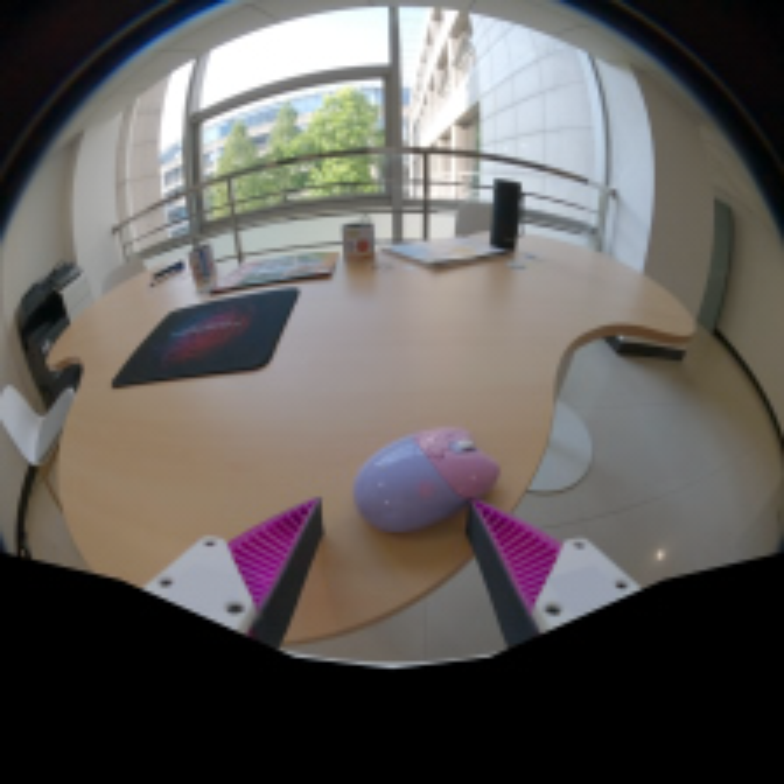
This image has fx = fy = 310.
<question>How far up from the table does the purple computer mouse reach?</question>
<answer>Around 1.5 inches</answer>
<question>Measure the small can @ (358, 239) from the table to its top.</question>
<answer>Around 3.2 inches</answer>
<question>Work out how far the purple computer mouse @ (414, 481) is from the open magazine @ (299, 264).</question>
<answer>Around 23.9 inches</answer>
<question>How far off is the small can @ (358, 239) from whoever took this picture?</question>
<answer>Around 23.3 inches</answer>
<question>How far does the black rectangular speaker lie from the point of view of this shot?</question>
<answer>Around 27.3 inches</answer>
